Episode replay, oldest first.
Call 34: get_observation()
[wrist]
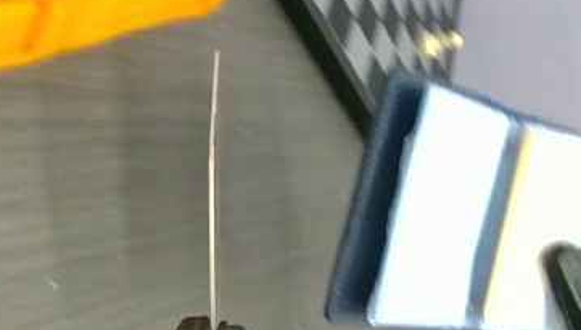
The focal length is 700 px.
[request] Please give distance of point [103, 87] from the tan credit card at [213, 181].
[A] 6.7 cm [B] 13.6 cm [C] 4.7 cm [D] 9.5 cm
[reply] D
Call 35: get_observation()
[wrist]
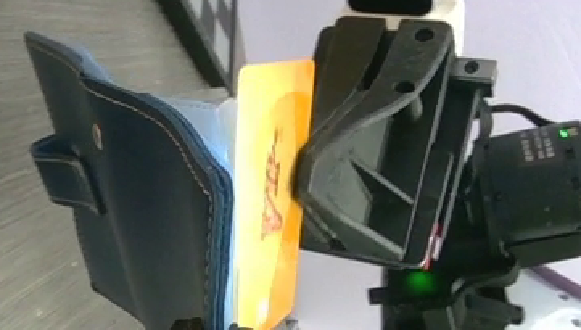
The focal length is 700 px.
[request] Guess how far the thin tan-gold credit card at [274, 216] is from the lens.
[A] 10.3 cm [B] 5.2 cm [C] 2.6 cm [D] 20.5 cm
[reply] D
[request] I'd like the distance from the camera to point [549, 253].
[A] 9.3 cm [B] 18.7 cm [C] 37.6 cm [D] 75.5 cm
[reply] C
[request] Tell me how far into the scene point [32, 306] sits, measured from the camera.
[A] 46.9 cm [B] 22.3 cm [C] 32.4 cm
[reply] C
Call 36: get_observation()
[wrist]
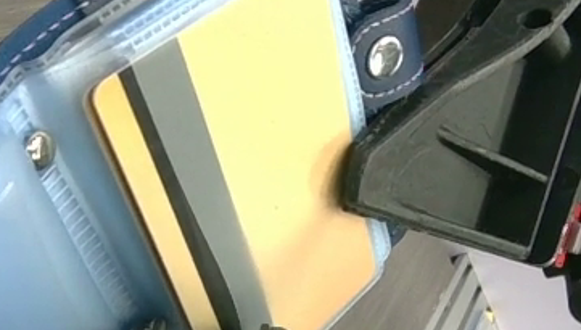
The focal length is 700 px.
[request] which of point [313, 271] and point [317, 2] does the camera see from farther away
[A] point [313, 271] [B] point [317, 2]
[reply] A
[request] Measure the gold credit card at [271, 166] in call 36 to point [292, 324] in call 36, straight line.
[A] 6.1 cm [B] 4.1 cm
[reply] B
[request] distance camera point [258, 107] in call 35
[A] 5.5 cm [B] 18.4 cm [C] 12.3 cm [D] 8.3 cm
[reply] B
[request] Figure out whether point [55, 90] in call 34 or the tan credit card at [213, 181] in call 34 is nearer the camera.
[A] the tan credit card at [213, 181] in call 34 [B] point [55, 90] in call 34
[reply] B
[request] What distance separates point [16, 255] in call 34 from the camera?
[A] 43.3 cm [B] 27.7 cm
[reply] B
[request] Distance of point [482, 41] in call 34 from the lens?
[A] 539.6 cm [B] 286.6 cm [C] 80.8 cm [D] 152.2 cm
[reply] C
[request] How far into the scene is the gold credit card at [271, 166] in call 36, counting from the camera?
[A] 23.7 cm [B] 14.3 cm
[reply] B
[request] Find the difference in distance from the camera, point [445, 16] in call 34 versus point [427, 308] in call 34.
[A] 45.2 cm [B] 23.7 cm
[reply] A
